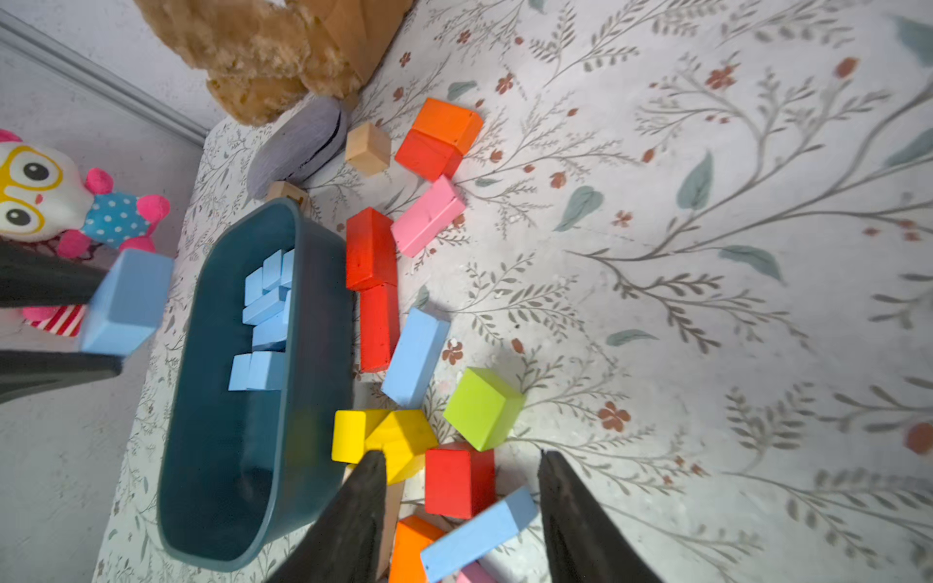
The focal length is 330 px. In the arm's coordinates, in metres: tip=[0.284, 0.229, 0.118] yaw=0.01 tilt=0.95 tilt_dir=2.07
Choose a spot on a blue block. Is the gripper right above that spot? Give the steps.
Blue block: pixel (131, 296)
Where the gripper would land: (569, 442)
Gap right in the image ≈ -0.126 m
Gap up in the image ≈ 0.055 m
Image right, in the arm's axes = (cos(yaw), sin(yaw)) = (cos(0.01), sin(0.01)) = (1.000, 0.010)
Image up, in the arm's axes = (-sin(yaw), cos(yaw)) = (-0.010, 1.000)
Move = gap right · image right + gap up · image up = -0.126 · (1.000, 0.010) + 0.055 · (-0.010, 1.000) = (-0.127, 0.054) m
Target = tip + move = (0.284, 0.229) + (-0.127, 0.054) = (0.157, 0.283) m
Length of the move = √((-0.127)² + 0.054²) = 0.138 m
Lined up (within 0.02 m)? 0.138 ≥ 0.02, so no
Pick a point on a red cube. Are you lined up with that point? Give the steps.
Red cube: pixel (458, 468)
Where the gripper would land: (569, 442)
Gap right in the image ≈ -0.051 m
Gap up in the image ≈ -0.012 m
Image right, in the arm's axes = (cos(yaw), sin(yaw)) = (cos(0.01), sin(0.01)) = (1.000, 0.010)
Image up, in the arm's axes = (-sin(yaw), cos(yaw)) = (-0.010, 1.000)
Move = gap right · image right + gap up · image up = -0.051 · (1.000, 0.010) + (-0.012) · (-0.010, 1.000) = (-0.051, -0.013) m
Target = tip + move = (0.284, 0.229) + (-0.051, -0.013) = (0.233, 0.216) m
Length of the move = √((-0.051)² + (-0.013)²) = 0.053 m
Lined up (within 0.02 m)? 0.053 ≥ 0.02, so no
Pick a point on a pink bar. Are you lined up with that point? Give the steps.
Pink bar: pixel (435, 209)
Where the gripper would land: (569, 442)
Gap right in the image ≈ -0.081 m
Gap up in the image ≈ 0.150 m
Image right, in the arm's axes = (cos(yaw), sin(yaw)) = (cos(0.01), sin(0.01)) = (1.000, 0.010)
Image up, in the arm's axes = (-sin(yaw), cos(yaw)) = (-0.010, 1.000)
Move = gap right · image right + gap up · image up = -0.081 · (1.000, 0.010) + 0.150 · (-0.010, 1.000) = (-0.083, 0.149) m
Target = tip + move = (0.284, 0.229) + (-0.083, 0.149) = (0.201, 0.378) m
Length of the move = √((-0.083)² + 0.149²) = 0.171 m
Lined up (within 0.02 m)? 0.171 ≥ 0.02, so no
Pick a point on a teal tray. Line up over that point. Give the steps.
Teal tray: pixel (250, 474)
Where the gripper would land: (569, 442)
Gap right in the image ≈ -0.292 m
Gap up in the image ≈ -0.041 m
Image right, in the arm's axes = (cos(yaw), sin(yaw)) = (cos(0.01), sin(0.01)) = (1.000, 0.010)
Image up, in the arm's axes = (-sin(yaw), cos(yaw)) = (-0.010, 1.000)
Move = gap right · image right + gap up · image up = -0.292 · (1.000, 0.010) + (-0.041) · (-0.010, 1.000) = (-0.292, -0.044) m
Target = tip + move = (0.284, 0.229) + (-0.292, -0.044) = (-0.008, 0.185) m
Length of the move = √((-0.292)² + (-0.044)²) = 0.295 m
Already lined up (within 0.02 m)? 0.295 ≥ 0.02, so no
